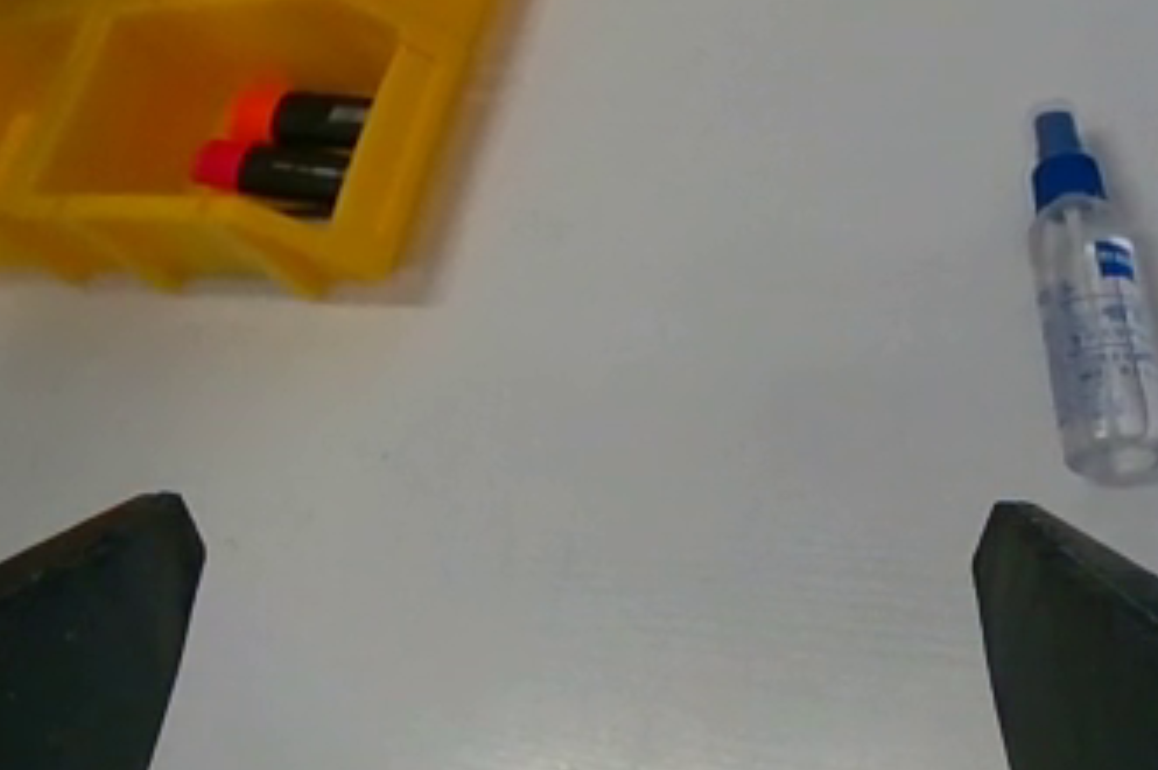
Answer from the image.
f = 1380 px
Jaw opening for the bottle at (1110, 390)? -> About 3.1 centimetres, judging by the image.
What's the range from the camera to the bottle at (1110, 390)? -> Estimated at 40.7 centimetres.
